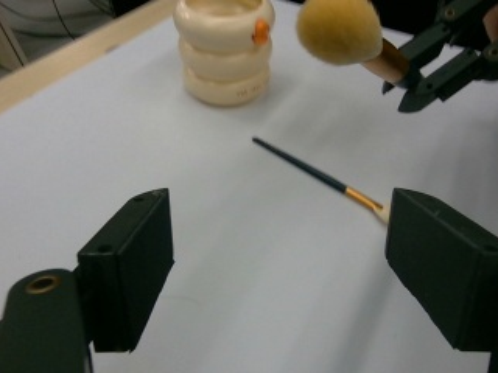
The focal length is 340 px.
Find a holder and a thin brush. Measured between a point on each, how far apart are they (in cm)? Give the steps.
Holder: pixel (223, 50), depth ≈ 32.1 cm
Thin brush: pixel (319, 177), depth ≈ 31.3 cm
Offset across the image ≈ 15.2 cm
Depth offset = 32.1 − 31.3 = 0.8 cm
Total distance = √(offset across the image² + depth offset²) = √(15.2² + 0.8²) = 15.2 cm
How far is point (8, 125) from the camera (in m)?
0.354
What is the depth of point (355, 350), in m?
0.222
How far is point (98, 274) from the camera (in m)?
0.067
